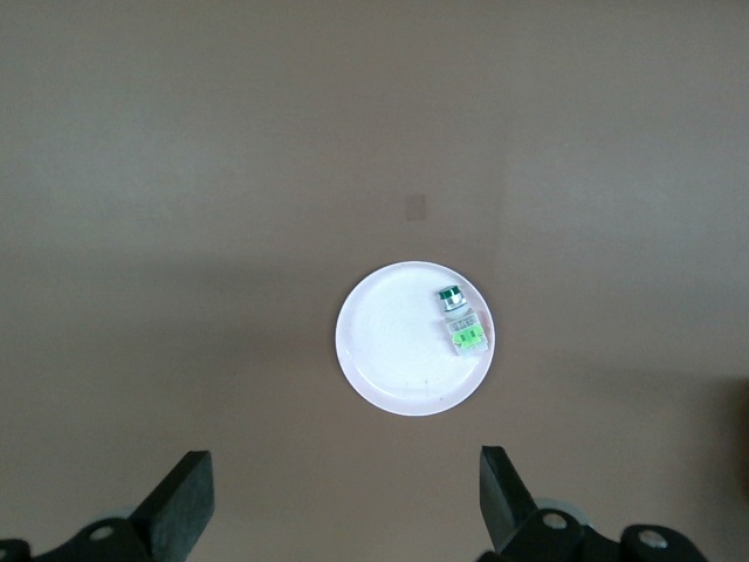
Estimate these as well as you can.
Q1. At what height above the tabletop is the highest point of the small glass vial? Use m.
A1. 0.029 m

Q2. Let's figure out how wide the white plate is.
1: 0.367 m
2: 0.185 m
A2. 2

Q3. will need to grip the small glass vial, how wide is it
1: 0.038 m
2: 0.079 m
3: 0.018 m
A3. 1

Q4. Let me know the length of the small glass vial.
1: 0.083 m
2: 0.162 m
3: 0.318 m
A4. 1

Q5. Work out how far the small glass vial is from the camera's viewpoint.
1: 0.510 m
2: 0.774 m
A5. 1

